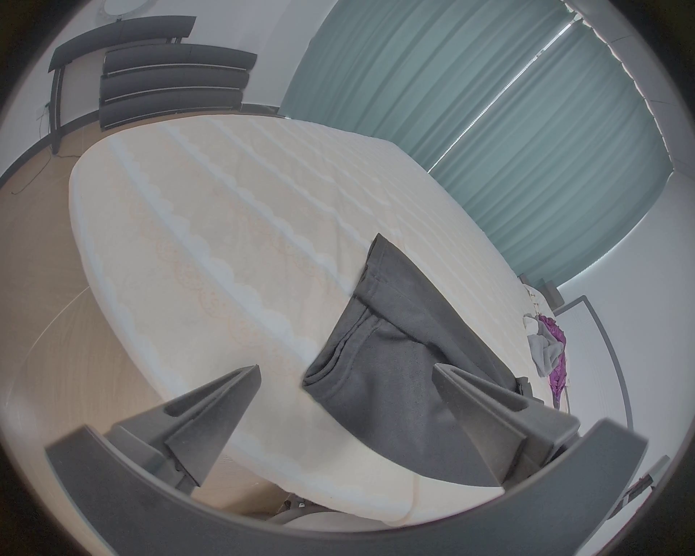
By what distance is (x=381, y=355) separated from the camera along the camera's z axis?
0.154 metres

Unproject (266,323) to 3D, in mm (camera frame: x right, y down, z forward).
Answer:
(-56, 31, 123)

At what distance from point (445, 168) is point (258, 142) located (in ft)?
5.117

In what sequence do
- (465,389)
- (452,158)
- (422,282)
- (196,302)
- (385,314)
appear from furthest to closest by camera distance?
(452,158), (422,282), (385,314), (196,302), (465,389)

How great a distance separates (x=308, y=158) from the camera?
0.293 metres

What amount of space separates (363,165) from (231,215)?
0.383 meters

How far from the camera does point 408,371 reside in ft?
0.510

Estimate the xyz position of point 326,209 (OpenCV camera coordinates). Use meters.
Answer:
(-0.026, -0.090, 0.234)

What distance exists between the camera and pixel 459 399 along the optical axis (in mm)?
65

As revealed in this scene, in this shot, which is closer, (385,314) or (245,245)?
(245,245)

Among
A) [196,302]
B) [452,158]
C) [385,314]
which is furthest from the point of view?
[452,158]

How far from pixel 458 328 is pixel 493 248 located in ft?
3.797

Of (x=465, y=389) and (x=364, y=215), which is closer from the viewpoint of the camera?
(x=465, y=389)

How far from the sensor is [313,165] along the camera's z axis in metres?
0.286

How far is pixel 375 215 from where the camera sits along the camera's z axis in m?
0.296

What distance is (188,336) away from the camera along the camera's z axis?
0.091 m

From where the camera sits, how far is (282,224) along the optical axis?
0.178m

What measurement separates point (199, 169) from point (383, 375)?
0.906 ft

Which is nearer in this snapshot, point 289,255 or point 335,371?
point 335,371

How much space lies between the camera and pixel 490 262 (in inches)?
26.22

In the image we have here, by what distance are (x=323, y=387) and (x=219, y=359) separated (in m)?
0.068

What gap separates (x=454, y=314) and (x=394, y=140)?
1662mm

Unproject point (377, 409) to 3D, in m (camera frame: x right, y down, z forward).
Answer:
(0.022, 0.097, 0.122)
